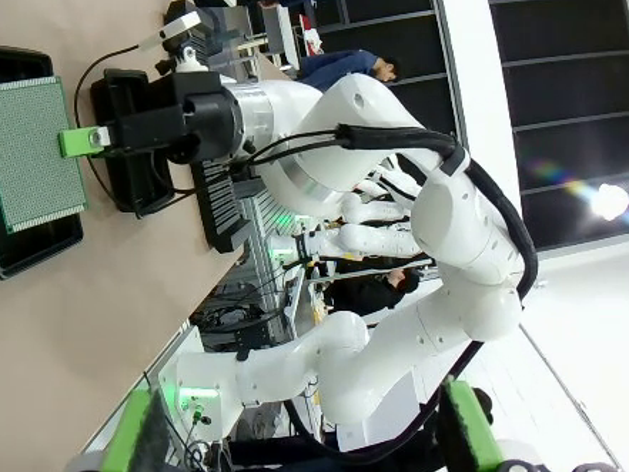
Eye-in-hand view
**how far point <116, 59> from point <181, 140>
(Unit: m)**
Point <116, 59> and point <181, 140> are 0.28 m apart.

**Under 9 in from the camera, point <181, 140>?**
no

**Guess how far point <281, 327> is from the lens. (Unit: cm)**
Point <281, 327> lies at roughly 220 cm from the camera.

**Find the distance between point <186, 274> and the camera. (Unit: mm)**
Relative to the camera, point <186, 274> sits at a depth of 817 mm.

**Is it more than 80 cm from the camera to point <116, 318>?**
no

